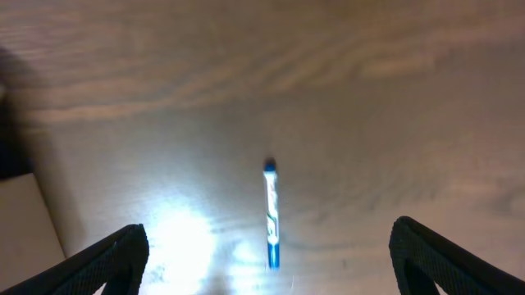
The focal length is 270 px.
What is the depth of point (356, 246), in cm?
36.7
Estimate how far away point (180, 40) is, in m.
0.299
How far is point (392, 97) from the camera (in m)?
0.332
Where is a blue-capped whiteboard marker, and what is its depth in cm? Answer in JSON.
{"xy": [271, 171], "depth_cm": 32.3}
